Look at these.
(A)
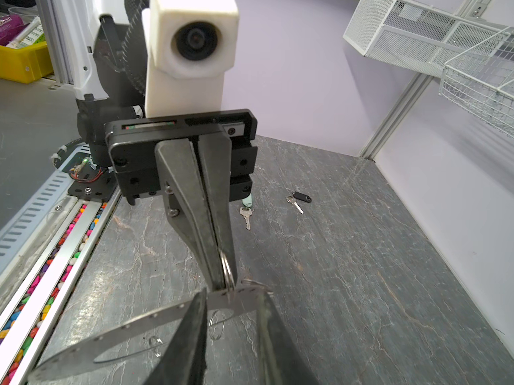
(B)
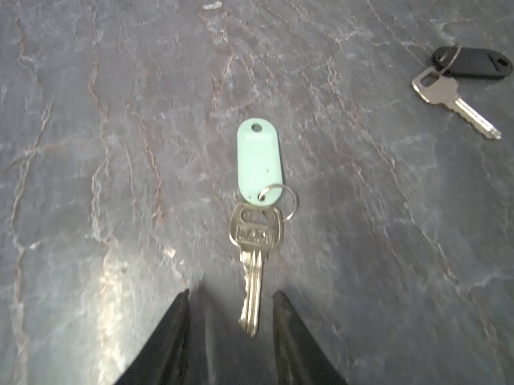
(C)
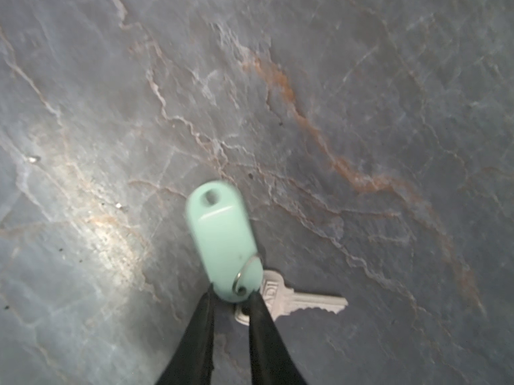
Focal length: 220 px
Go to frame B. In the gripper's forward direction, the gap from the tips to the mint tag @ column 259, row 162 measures 4.7 centimetres.
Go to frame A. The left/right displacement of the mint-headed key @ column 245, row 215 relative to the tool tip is 3.7 centimetres right.
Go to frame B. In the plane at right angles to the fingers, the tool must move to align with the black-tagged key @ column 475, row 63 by 15.7 centimetres right and 8.4 centimetres up.
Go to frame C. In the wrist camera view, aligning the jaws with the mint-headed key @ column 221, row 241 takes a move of 0.2 centimetres left and 2.7 centimetres up.
